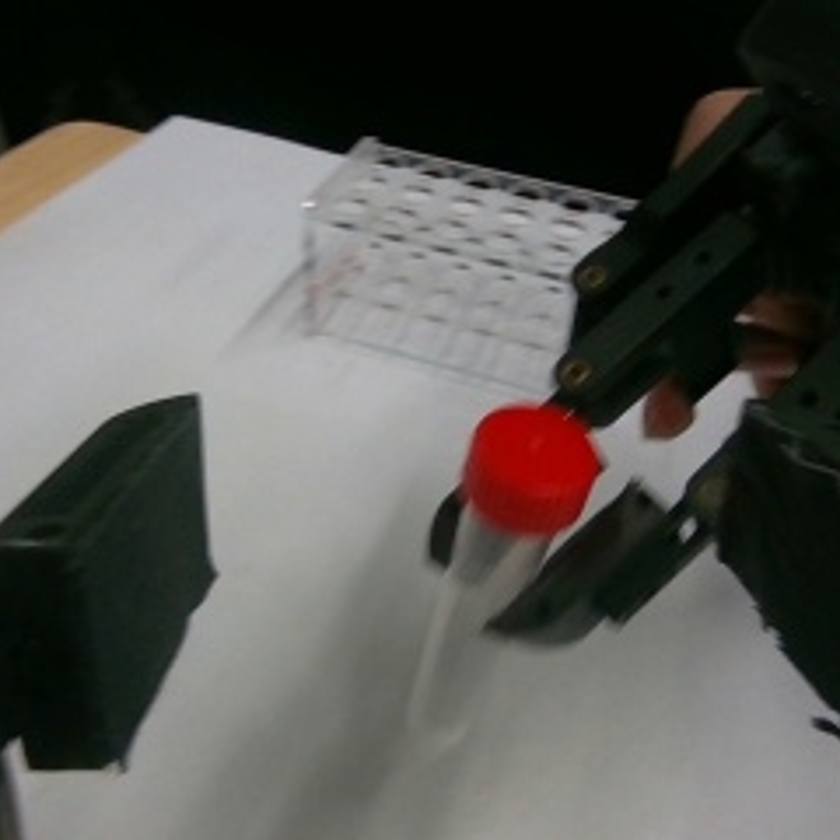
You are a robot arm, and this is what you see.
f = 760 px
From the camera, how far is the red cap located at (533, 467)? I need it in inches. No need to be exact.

5 inches

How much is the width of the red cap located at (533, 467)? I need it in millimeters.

19 millimeters

